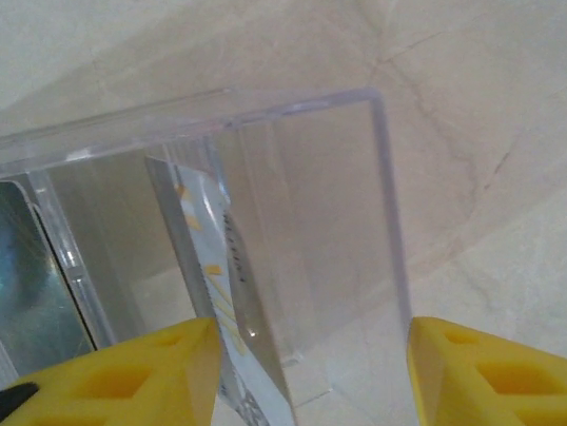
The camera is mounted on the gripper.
* **forward gap from the fingertips along the approach axis to the dark credit card @ (22, 278) (centimeters):** 3.1
* **the dark credit card @ (22, 278) left/right of gripper:** left
